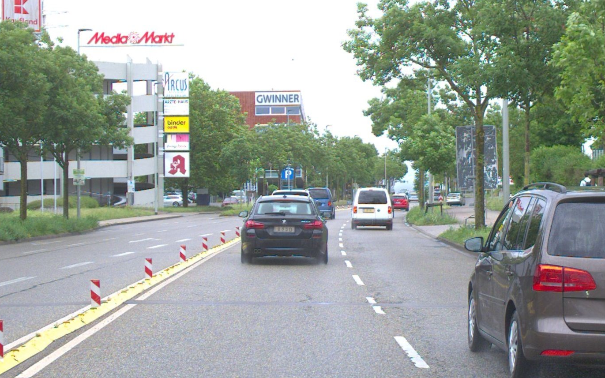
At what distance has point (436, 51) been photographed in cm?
4470

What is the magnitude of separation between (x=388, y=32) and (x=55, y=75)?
48.7 feet

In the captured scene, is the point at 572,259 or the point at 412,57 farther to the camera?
the point at 412,57

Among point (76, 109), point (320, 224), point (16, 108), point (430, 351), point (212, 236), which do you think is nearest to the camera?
point (430, 351)

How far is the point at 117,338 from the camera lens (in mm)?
15445

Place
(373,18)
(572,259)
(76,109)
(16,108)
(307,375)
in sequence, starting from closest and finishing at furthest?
(572,259) → (307,375) → (373,18) → (16,108) → (76,109)

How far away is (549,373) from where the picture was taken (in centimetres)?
1116

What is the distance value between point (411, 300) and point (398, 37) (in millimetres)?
24255

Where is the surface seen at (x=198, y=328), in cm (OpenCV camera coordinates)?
(-116, 154, 1680)

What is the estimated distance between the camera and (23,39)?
56.8 m

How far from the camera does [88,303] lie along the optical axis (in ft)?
66.3

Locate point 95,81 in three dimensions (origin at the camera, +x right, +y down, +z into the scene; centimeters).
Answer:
(-920, -473, 6716)

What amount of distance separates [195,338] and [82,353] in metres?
1.93

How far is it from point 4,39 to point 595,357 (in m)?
48.5

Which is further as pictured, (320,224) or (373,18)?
(373,18)

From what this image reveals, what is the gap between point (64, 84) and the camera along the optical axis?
58616 millimetres

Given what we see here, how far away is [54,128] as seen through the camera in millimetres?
65070

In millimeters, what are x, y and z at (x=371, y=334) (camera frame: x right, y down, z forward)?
(727, 1530, 15993)

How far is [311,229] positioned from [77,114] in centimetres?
3501

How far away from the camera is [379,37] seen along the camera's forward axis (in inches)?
1851

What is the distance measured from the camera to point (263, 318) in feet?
58.6

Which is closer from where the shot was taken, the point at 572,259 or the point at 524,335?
the point at 572,259

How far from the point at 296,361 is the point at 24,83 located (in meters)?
45.4
